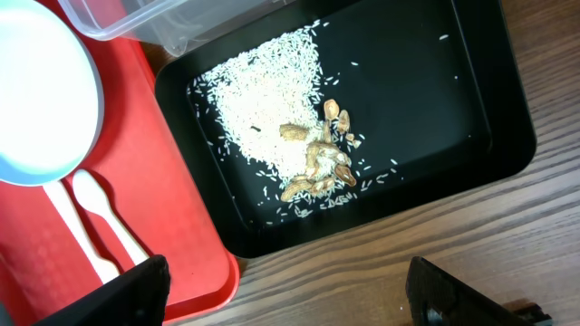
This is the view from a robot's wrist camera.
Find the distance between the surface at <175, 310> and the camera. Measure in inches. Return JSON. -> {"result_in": 12.9}
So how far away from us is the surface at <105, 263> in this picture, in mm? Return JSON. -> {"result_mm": 326}
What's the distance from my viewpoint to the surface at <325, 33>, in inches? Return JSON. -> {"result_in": 10.0}
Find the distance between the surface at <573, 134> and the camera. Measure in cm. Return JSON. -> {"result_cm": 25.1}
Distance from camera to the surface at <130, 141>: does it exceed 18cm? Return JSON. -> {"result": true}
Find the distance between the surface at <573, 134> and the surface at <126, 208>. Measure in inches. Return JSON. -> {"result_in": 17.0}
